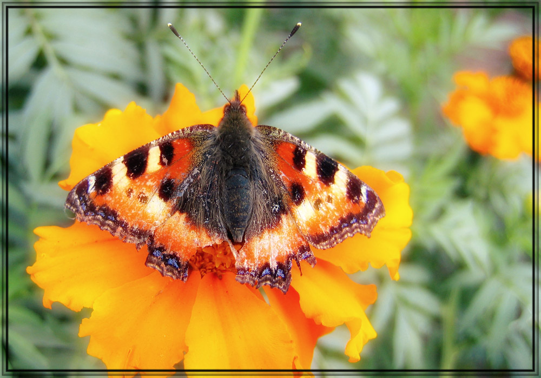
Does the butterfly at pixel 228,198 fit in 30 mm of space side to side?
no
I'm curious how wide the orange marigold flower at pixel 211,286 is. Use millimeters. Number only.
54
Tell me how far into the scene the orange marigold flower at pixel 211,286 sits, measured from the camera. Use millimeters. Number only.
110
